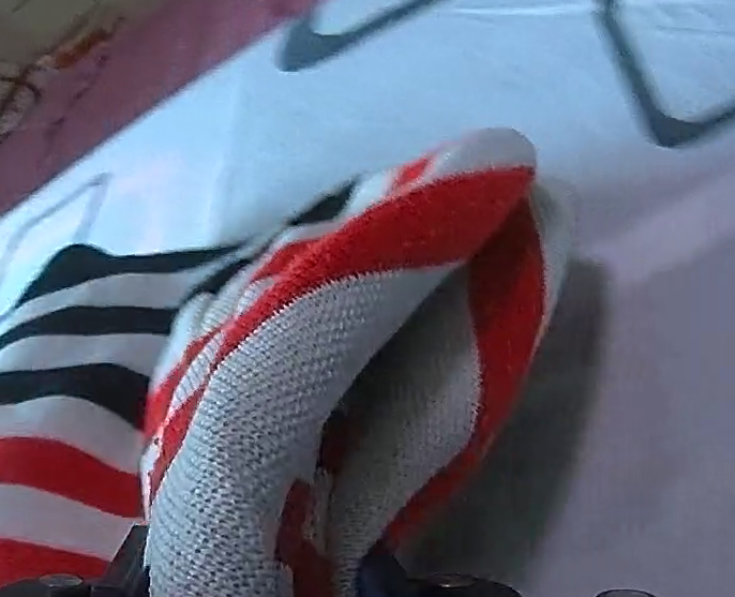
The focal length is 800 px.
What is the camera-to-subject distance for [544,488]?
18.4 cm

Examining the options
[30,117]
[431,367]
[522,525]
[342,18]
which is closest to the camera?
[431,367]

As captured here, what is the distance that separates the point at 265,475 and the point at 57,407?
12.0 cm

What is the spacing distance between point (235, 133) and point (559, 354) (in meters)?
0.255

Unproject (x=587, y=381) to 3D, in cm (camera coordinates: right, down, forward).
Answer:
(5.6, 2.0, 19.7)

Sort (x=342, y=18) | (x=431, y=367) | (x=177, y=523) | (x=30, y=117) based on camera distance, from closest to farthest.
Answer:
(x=177, y=523) → (x=431, y=367) → (x=342, y=18) → (x=30, y=117)

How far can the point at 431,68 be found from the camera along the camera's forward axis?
33.8 centimetres

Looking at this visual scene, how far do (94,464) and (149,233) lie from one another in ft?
0.728

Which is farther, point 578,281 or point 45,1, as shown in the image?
point 45,1

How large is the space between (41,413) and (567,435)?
0.138 meters

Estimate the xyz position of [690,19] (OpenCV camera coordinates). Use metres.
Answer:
(0.118, -0.100, 0.259)

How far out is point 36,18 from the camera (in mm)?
2373

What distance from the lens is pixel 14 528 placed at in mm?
171

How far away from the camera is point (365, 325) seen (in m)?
0.116

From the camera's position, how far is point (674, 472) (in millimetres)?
167

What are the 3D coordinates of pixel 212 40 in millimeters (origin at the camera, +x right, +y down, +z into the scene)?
(-265, -464, 1355)

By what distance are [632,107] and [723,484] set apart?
0.453 feet

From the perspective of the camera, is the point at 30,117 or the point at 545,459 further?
the point at 30,117

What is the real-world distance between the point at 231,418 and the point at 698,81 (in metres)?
0.202

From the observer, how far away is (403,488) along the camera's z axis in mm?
124

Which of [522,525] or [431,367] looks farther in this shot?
[522,525]

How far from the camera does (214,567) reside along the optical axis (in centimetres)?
10.0

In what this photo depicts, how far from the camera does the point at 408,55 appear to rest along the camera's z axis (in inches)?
14.06
